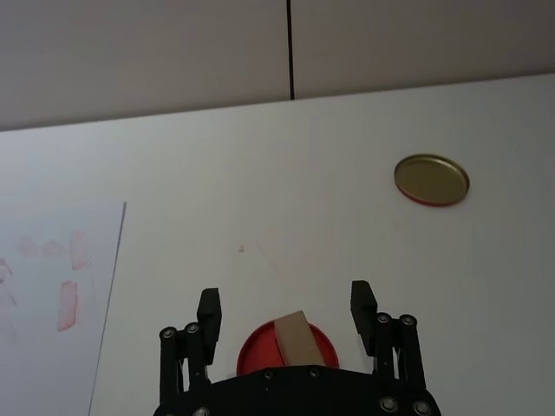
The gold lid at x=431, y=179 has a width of 6.7 cm.
